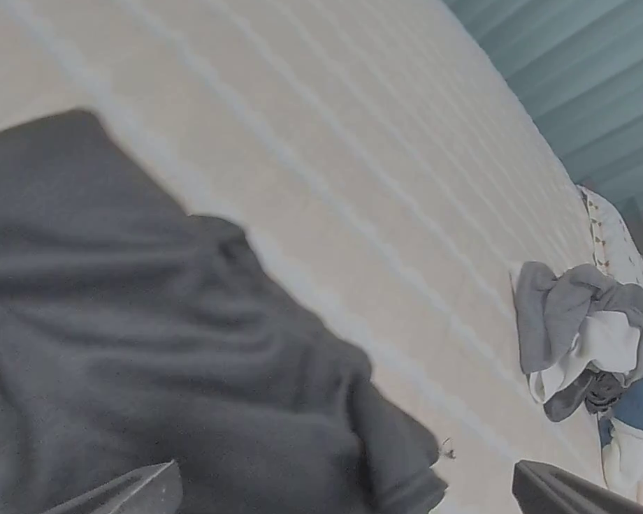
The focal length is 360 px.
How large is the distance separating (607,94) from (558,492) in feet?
5.38

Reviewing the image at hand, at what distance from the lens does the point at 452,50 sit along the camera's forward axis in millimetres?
720

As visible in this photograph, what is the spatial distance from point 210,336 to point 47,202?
0.09m

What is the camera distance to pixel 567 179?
1.04 meters

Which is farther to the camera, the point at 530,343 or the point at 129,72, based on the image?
the point at 530,343

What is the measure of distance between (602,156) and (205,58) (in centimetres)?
164.4

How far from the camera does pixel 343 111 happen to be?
0.33 meters

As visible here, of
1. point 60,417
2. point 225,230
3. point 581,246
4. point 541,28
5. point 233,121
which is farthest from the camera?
point 541,28

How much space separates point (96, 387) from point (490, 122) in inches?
29.27

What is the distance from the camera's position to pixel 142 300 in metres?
0.14

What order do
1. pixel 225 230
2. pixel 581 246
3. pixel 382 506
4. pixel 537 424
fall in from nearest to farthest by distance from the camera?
pixel 382 506 → pixel 225 230 → pixel 537 424 → pixel 581 246

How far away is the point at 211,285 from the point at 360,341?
0.383 feet

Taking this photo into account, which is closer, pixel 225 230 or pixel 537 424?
pixel 225 230

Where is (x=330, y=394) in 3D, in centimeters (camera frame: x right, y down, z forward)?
(0.4, 7.1, 18.0)

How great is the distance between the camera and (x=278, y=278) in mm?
214

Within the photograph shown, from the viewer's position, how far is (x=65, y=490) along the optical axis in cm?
9.9

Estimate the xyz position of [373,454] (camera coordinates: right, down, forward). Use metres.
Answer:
(0.025, 0.096, 0.160)

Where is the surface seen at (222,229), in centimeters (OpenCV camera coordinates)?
(-4.9, -1.4, 17.8)

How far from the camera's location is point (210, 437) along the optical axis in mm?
135

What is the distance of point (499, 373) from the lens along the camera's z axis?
0.33 meters

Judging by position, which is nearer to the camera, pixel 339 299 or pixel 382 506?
pixel 382 506

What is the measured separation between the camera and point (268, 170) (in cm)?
24.3

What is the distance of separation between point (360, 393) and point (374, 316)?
2.80 inches
